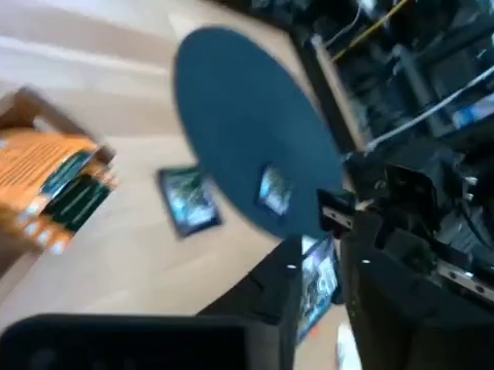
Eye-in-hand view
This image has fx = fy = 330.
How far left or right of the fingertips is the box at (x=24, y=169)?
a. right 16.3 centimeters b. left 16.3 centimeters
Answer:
b.
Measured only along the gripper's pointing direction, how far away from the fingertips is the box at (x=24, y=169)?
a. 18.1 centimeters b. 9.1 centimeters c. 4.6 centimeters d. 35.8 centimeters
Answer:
b.
